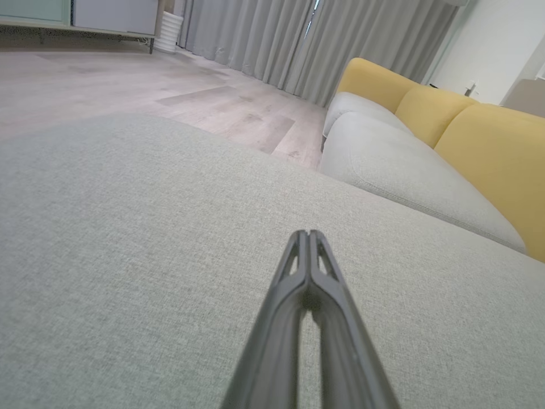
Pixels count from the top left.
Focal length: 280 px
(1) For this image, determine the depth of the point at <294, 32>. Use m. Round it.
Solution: The z-distance from the camera to the point at <294, 32> is 3.28m.
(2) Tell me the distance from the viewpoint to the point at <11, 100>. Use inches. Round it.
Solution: In camera coordinates, the point at <11, 100> has a depth of 45in.
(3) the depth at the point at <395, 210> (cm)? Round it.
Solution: From the viewpoint of this photo, the point at <395, 210> is 43cm away.
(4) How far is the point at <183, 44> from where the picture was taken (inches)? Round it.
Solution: The point at <183, 44> has a depth from the camera of 141in.
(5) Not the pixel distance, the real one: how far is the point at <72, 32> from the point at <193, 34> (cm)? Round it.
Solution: The point at <193, 34> lies at a distance from the point at <72, 32> of about 151cm.
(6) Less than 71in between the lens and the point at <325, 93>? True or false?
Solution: False.
